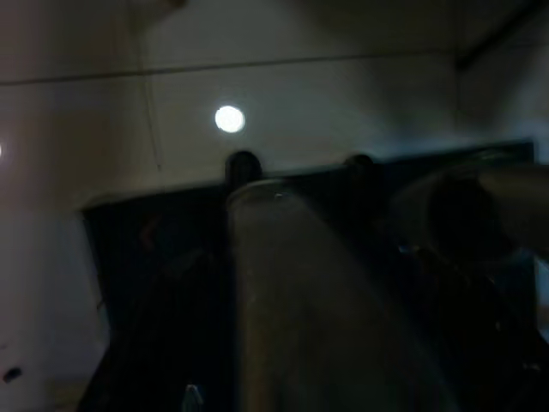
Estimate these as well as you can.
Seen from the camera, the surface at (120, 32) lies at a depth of fifty-four centimetres.
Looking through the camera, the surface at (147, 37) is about fifty-four centimetres away.
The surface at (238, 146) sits fifty-nine centimetres from the camera.
